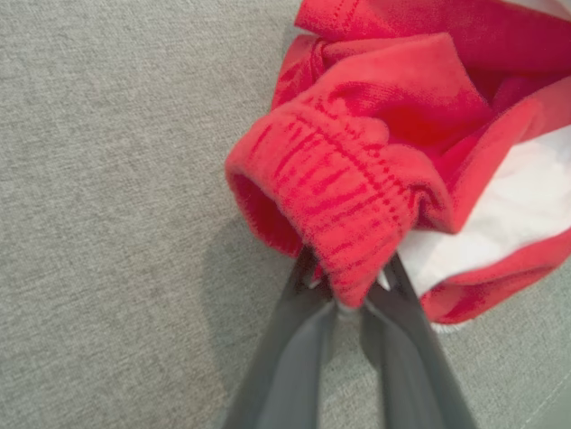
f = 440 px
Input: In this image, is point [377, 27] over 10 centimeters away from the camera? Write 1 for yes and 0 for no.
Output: 1
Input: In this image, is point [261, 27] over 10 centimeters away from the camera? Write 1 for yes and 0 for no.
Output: 1
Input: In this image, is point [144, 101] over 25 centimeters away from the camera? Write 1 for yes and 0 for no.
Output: 0
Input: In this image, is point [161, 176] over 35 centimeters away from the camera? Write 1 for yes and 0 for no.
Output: 0
